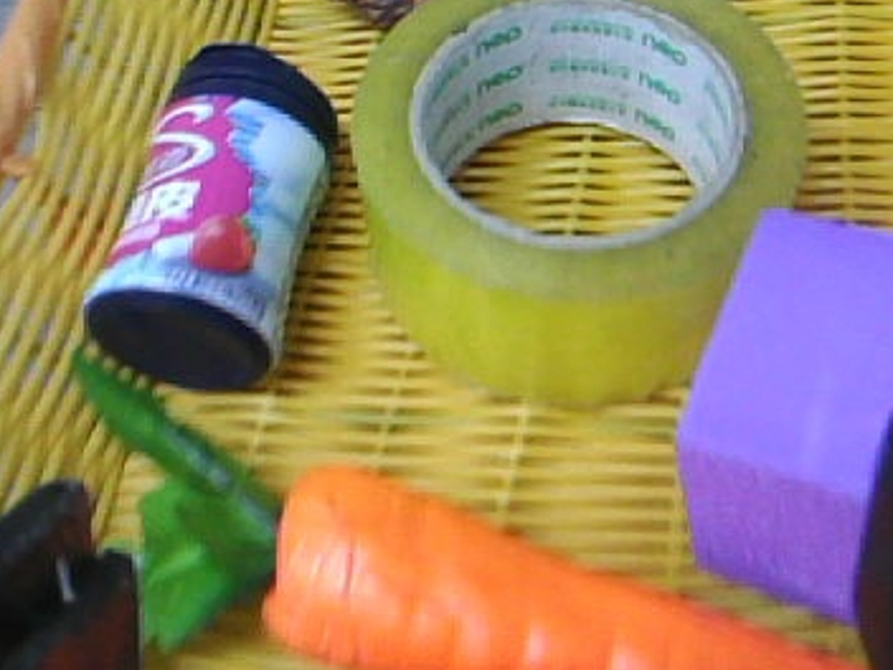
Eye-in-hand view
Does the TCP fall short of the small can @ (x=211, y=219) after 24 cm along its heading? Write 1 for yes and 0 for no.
0
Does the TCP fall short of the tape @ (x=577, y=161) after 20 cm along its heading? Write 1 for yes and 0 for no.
1
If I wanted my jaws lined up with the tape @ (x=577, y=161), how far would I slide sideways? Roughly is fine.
From here, 1 in to the right.
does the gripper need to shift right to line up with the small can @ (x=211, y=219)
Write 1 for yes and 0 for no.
0
